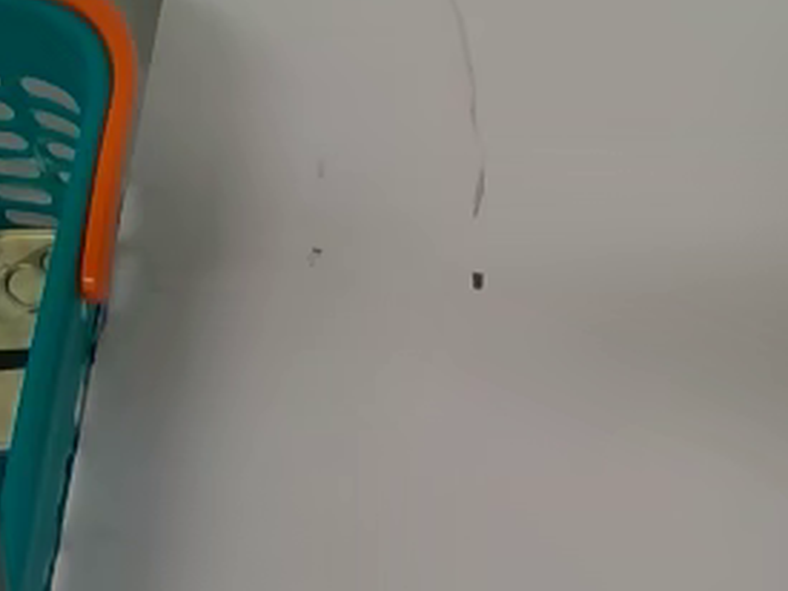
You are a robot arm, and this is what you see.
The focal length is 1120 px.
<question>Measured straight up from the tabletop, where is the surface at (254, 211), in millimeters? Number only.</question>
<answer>0</answer>
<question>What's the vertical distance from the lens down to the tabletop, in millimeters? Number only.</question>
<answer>365</answer>
